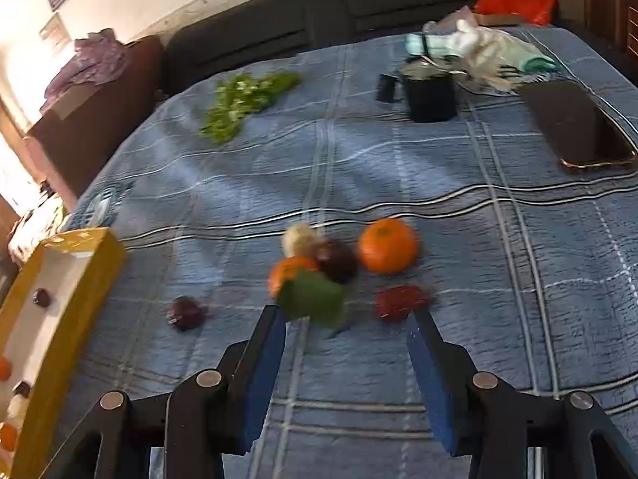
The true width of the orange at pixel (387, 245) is 3.9 cm.
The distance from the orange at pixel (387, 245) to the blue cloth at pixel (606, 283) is 14.9 cm.
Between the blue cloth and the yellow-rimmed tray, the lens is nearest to the blue cloth.
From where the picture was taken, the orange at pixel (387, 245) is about 21.2 cm away.
